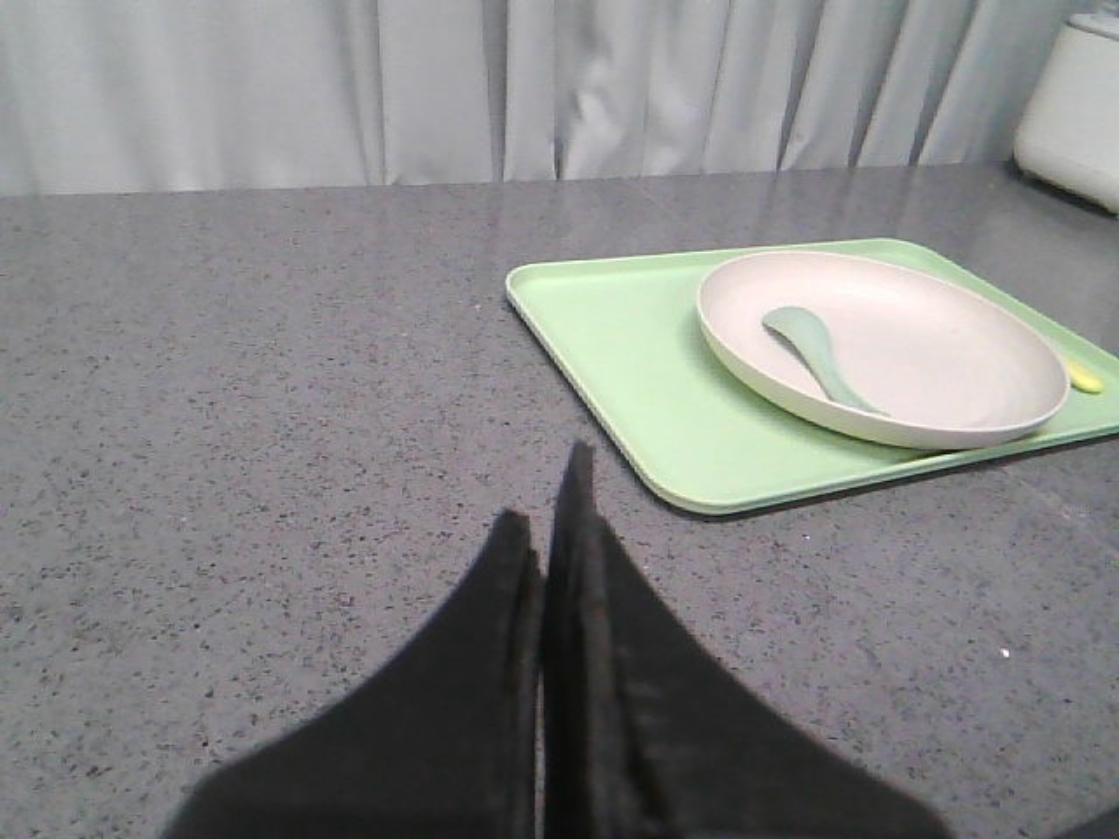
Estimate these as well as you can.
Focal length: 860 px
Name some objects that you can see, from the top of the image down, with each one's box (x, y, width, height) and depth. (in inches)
- green cutting board: [505, 239, 614, 277]; 22.0 in
- yellow object: [1065, 357, 38, 36]; 22.5 in

